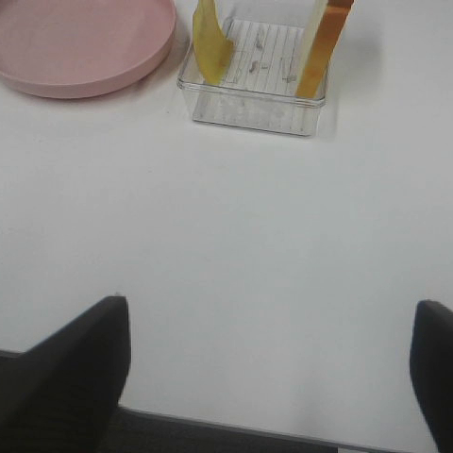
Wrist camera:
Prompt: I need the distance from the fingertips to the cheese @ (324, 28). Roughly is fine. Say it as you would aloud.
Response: thirty-four centimetres

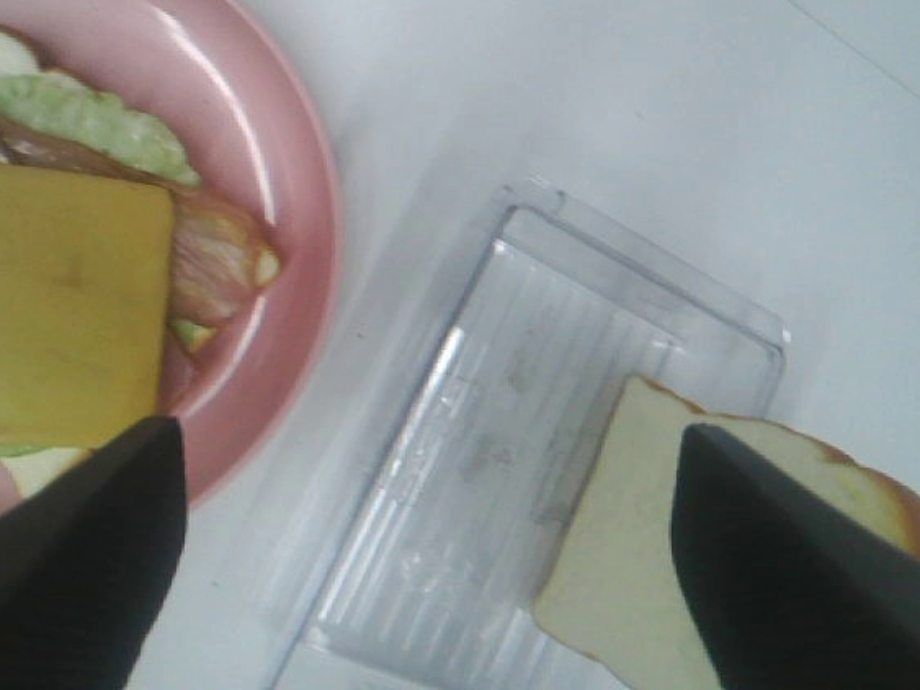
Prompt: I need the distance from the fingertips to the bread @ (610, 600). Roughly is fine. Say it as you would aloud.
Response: twenty-one centimetres

